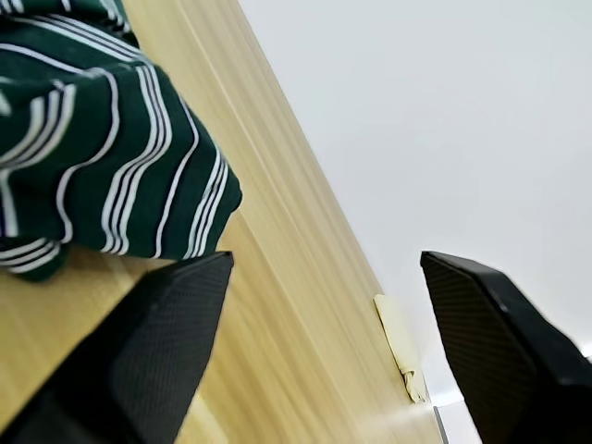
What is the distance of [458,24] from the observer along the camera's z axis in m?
0.553

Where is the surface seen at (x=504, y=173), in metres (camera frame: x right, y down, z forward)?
(0.445, -0.139, 0.609)

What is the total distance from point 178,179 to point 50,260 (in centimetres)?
5.5

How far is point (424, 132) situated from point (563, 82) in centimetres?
27.8

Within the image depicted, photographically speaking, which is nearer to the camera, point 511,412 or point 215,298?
point 511,412

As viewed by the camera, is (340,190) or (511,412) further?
(340,190)

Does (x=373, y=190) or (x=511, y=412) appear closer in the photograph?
(x=511, y=412)

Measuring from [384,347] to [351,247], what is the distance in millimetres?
219

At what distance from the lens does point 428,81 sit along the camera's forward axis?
23.18 inches

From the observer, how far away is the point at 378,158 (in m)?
0.643

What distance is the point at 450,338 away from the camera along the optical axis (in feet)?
0.265

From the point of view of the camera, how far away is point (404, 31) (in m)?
0.571

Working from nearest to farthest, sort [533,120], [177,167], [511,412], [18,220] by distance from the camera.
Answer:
[511,412]
[18,220]
[177,167]
[533,120]

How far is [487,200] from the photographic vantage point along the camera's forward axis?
0.626 m

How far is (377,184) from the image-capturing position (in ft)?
2.155

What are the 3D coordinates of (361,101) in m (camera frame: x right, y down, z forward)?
(0.137, -0.300, 0.619)

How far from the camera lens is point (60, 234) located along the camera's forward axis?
96 millimetres

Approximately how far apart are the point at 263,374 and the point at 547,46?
0.777 meters

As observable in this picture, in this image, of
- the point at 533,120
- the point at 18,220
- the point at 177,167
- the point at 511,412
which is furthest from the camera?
the point at 533,120

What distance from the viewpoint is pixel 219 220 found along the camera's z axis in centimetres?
15.1

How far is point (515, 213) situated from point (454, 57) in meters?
0.356

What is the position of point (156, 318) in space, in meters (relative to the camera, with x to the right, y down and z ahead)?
(-0.030, 0.017, 0.058)
